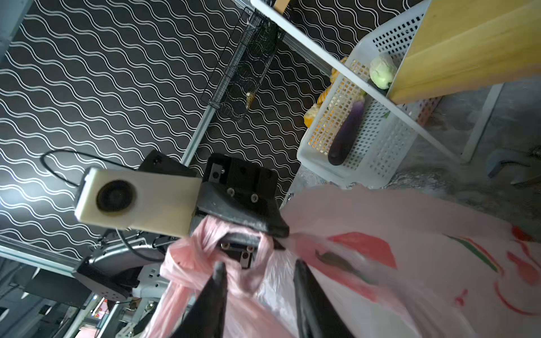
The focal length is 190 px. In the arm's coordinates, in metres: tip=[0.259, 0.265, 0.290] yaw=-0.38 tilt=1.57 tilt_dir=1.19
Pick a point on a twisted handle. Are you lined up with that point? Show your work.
Twisted handle: pixel (201, 248)
Going straight down, the gripper lands: below the picture
Gap right in the picture ≈ -0.032 m
Gap up in the picture ≈ 0.025 m
Picture right, in the arm's axes = (cos(yaw), sin(yaw)) = (cos(-0.38), sin(-0.38)) = (0.929, -0.371)
Picture up, in the arm's axes = (-sin(yaw), cos(yaw)) = (0.371, 0.929)
Move = gap right · picture right + gap up · picture up = -0.032 · (0.929, -0.371) + 0.025 · (0.371, 0.929) = (-0.020, 0.035) m
Goal = tip + move = (0.259, 0.265) + (-0.020, 0.035) = (0.239, 0.300) m
Length of the move = √((-0.020)² + 0.035²) = 0.040 m
Lined up (within 0.02 m)? 0.040 ≥ 0.02, so no
